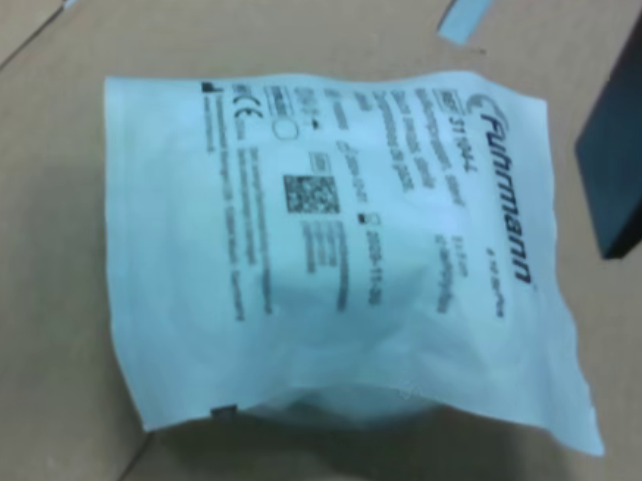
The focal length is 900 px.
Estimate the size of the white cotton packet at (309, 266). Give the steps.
Real span ~ 7.6 cm
Edges: (107, 270), (553, 262)
Apparent span = sqrt((553 - 107)**2 + (270 - 262)**2) = 446 px
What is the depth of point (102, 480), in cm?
15.4
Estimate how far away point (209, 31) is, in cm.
21.5
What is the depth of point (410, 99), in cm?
16.4
